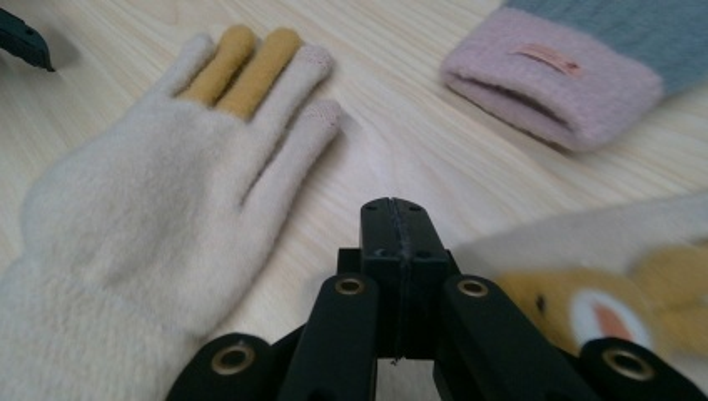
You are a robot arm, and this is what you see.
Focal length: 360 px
The camera depth at point x=610, y=146 is 0.157 metres.
For point x=107, y=107 versus point x=588, y=114, closer to the camera is point x=588, y=114.
The actual distance between point x=475, y=157 and point x=107, y=107 is close to 0.192 metres.
The estimated depth of point x=254, y=273 from the camera is 0.146 metres.
In terms of distance to the camera, between point x=199, y=37 and point x=475, y=157 the larger belongs to point x=199, y=37.
